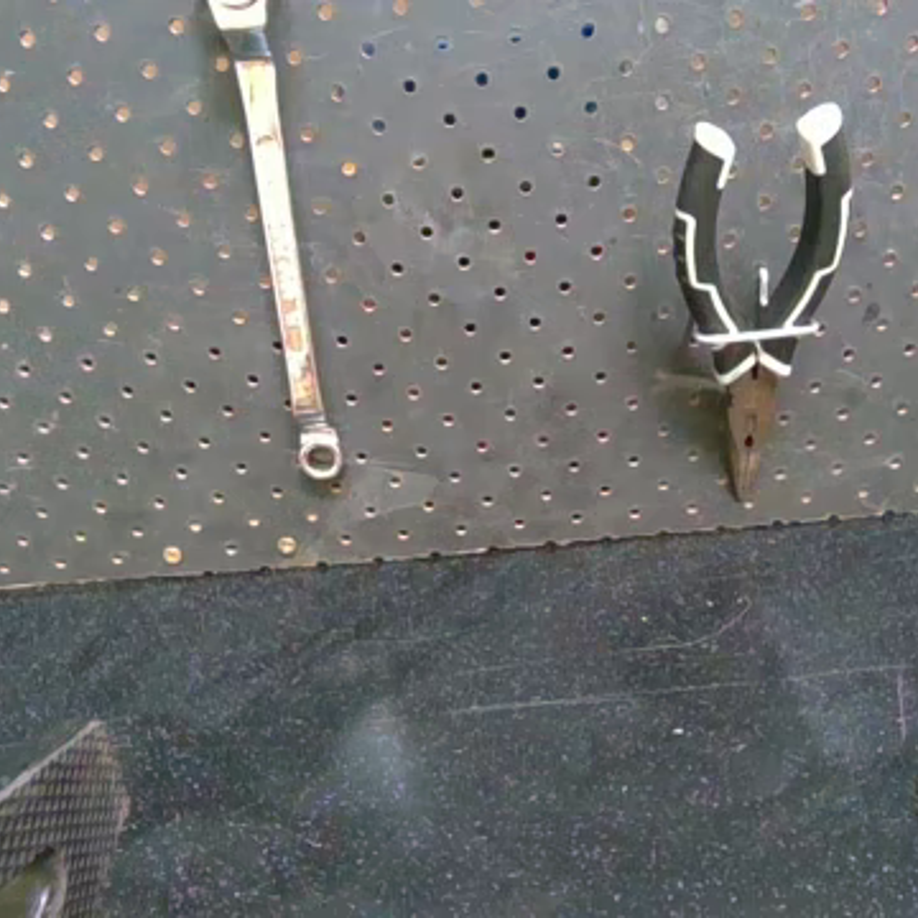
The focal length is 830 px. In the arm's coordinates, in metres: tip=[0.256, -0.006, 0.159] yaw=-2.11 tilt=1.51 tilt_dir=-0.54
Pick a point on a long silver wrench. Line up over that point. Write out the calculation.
Long silver wrench: at (256, 77)
Where the gripper would land: below the picture
Error right in the picture ~ -0.097 m
Error up in the picture ~ 0.244 m
Picture right, in the arm's axes = (cos(yaw), sin(yaw)) = (cos(-2.11), sin(-2.11)) = (-0.513, -0.858)
Picture up, in the arm's axes = (-sin(yaw), cos(yaw)) = (0.858, -0.513)
Move = error right * picture right + error up * picture up = -0.097 * (-0.513, -0.858) + 0.244 * (0.858, -0.513) = (0.259, -0.042) m
Goal = tip + move = (0.256, -0.006) + (0.259, -0.042) = (0.515, -0.048) m
Length of the move = sqrt(0.259**2 + (-0.042)**2) = 0.262 m
Lined up before moving (within 0.02 m)? 0.262 >= 0.02, so no
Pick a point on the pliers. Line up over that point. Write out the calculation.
Pliers: at (756, 355)
Where the gripper would land: below the picture
Error right in the picture ~ 0.079 m
Error up in the picture ~ 0.222 m
Picture right, in the arm's axes = (cos(yaw), sin(yaw)) = (cos(-2.11), sin(-2.11)) = (-0.513, -0.858)
Picture up, in the arm's axes = (-sin(yaw), cos(yaw)) = (0.858, -0.513)
Move = error right * picture right + error up * picture up = 0.079 * (-0.513, -0.858) + 0.222 * (0.858, -0.513) = (0.150, -0.182) m
Goal = tip + move = (0.256, -0.006) + (0.150, -0.182) = (0.406, -0.188) m
Length of the move = sqrt(0.150**2 + (-0.182)**2) = 0.236 m
Lined up before moving (within 0.02 m)? 0.236 >= 0.02, so no
